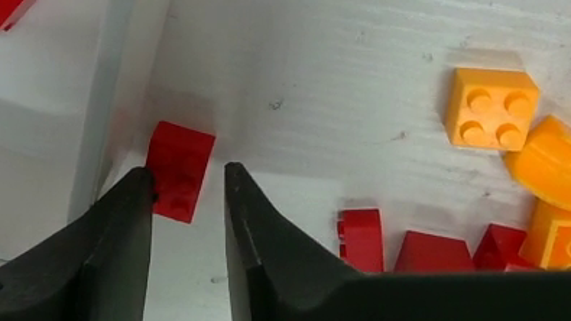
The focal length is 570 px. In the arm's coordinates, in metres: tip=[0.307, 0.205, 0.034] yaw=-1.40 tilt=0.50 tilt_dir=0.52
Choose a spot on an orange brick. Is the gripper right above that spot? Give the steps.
Orange brick: pixel (492, 101)
Spot straight below the gripper: (188, 176)
Offset right in the picture ~ 0.071 m
Offset up in the picture ~ 0.026 m
Picture right, in the arm's axes = (cos(yaw), sin(yaw)) = (cos(-1.40), sin(-1.40)) = (0.170, -0.985)
Picture up, in the arm's axes = (-sin(yaw), cos(yaw)) = (0.985, 0.170)
Move = offset right * picture right + offset up * picture up = 0.071 * (0.170, -0.985) + 0.026 * (0.985, 0.170) = (0.038, -0.066) m
New position = tip + move = (0.307, 0.205) + (0.038, -0.066) = (0.345, 0.139) m
Distance to move = sqrt(0.038**2 + (-0.066)**2) = 0.076 m
Lined up (within 0.02 m)? 0.076 >= 0.02, so no
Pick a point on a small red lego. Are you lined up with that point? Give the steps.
Small red lego: pixel (181, 149)
Spot straight below the gripper: (188, 176)
Offset right in the picture ~ -0.002 m
Offset up in the picture ~ 0.007 m
Picture right, in the arm's axes = (cos(yaw), sin(yaw)) = (cos(-1.40), sin(-1.40)) = (0.170, -0.985)
Picture up, in the arm's axes = (-sin(yaw), cos(yaw)) = (0.985, 0.170)
Move = offset right * picture right + offset up * picture up = -0.002 * (0.170, -0.985) + 0.007 * (0.985, 0.170) = (0.007, 0.003) m
New position = tip + move = (0.307, 0.205) + (0.007, 0.003) = (0.314, 0.208) m
Distance to move = sqrt(0.007**2 + 0.003**2) = 0.008 m
Lined up (within 0.02 m)? 0.008 < 0.02, so yes
